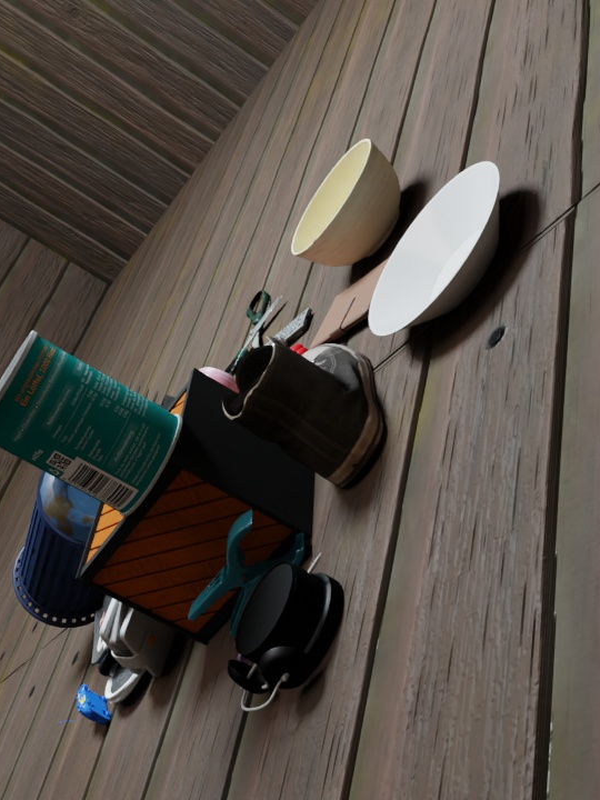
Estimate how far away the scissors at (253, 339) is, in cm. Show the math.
Opposite edges: (269, 294), (228, 373)
True span across the line of sight ≈ 12.7 cm
Apparent span = sqrt((269 - 228)^2 + (373 - 294)^2) = 89 px
Focal length ≈ 1020 px
Depth = focal length * true span / apparent span = 1020 * 12.7 / 89 = 145.6 cm
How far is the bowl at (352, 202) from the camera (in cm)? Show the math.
Opposite edges: (374, 143), (295, 256)
True span across the line of sight ≈ 15.6 cm
Apparent span = sqrt((374 - 295)^2 + (256 - 143)^2) = 138 px
Depth = focal length * true span / apparent span = 1020 * 15.6 / 138 = 115.3 cm
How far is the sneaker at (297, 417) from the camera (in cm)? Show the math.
Opposite edges: (243, 356), (383, 447)
True span across the line of sight ≈ 15.3 cm
Apparent span = sqrt((383 - 243)^2 + (447 - 356)^2) = 167 px
Depth = focal length * true span / apparent span = 1020 * 15.3 / 167 = 93.4 cm
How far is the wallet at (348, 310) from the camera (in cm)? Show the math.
Opposite edges: (385, 261), (310, 348)
True span across the line of sight ≈ 12.3 cm
Apparent span = sqrt((385 - 310)^2 + (348 - 261)^2) = 115 px
Depth = focal length * true span / apparent span = 1020 * 12.3 / 115 = 109.1 cm
